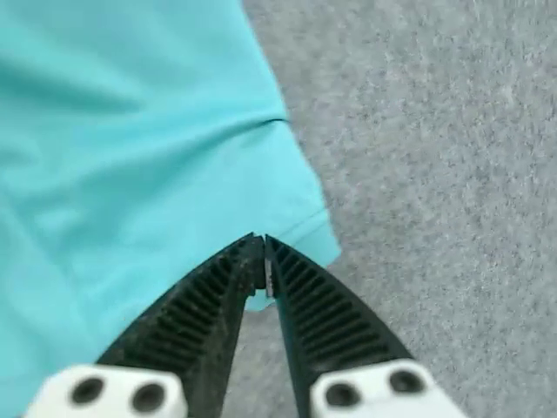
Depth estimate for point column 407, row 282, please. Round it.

11 inches.

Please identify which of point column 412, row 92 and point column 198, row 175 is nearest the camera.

Point column 198, row 175.

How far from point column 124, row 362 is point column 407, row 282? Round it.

9 inches.

